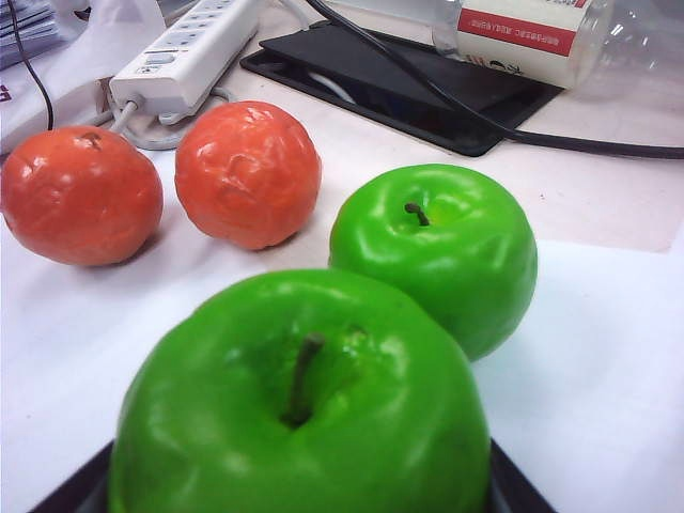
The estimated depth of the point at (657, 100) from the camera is 0.314 m.
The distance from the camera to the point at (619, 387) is 0.190 m.
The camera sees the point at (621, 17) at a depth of 0.294 m.
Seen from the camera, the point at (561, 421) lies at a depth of 0.185 m.
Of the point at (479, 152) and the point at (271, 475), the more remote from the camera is the point at (479, 152).
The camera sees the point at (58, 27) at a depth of 0.450 m.
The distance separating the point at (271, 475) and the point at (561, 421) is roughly 0.144 m.
